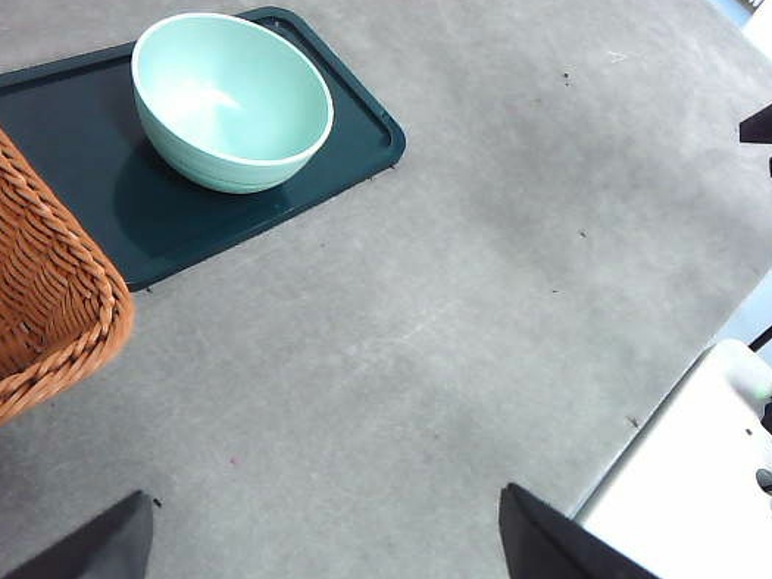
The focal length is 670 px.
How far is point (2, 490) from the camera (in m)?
0.306
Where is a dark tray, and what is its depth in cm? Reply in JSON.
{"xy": [68, 113], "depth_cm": 41.7}
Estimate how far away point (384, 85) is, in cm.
53.9
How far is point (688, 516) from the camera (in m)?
0.435
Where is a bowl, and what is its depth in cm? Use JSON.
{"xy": [234, 103], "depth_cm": 45.9}
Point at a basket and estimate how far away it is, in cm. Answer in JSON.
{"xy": [41, 301], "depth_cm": 32.5}
